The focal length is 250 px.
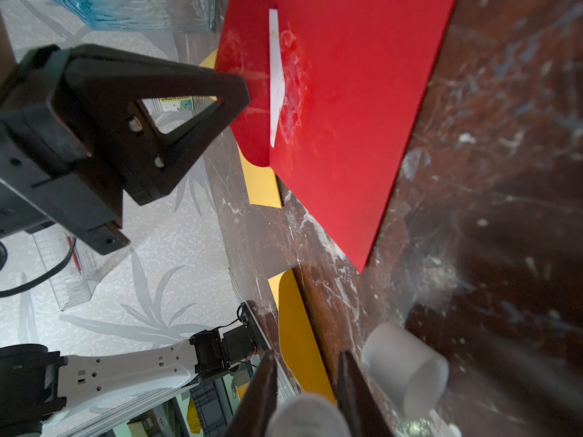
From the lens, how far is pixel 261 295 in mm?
399

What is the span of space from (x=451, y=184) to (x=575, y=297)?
0.118 ft

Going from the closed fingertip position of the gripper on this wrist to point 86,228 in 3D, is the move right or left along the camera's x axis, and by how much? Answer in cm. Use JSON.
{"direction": "left", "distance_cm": 10.3}

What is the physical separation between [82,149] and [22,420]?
1.196 ft

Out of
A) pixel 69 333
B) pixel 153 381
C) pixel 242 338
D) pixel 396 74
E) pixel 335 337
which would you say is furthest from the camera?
pixel 69 333

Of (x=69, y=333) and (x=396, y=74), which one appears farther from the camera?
(x=69, y=333)

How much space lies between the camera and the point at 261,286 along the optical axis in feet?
1.249

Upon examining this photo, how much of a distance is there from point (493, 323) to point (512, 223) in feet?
0.097

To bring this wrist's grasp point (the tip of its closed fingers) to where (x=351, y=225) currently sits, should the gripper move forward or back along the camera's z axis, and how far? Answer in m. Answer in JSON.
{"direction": "forward", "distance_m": 0.026}

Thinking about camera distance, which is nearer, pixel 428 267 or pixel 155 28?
pixel 428 267

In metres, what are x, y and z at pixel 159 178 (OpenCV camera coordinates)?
(-0.076, -0.021, 0.148)

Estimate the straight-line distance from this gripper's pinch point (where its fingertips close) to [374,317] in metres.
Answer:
0.047

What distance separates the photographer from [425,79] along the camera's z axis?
70 millimetres

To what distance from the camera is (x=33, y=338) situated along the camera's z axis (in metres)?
0.668

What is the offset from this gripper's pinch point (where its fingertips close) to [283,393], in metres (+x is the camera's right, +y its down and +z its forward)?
(-0.018, 0.216, 0.308)

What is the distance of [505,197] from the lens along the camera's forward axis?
0.059 meters

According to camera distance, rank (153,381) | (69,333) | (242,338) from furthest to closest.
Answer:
(69,333) > (242,338) > (153,381)

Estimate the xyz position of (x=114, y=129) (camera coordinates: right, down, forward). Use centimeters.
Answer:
(-8.4, -4.0, 12.4)

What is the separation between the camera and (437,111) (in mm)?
69

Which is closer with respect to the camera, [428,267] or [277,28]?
[428,267]

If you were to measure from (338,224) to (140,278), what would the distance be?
78.0cm

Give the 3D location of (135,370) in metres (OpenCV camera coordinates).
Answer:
(-0.243, 0.223, 0.399)

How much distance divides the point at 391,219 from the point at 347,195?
0.087ft

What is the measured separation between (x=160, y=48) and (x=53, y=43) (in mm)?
221

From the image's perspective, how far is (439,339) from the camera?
3.47 inches

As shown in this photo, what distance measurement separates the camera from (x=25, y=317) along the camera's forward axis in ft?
2.153

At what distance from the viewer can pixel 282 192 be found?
0.667 ft
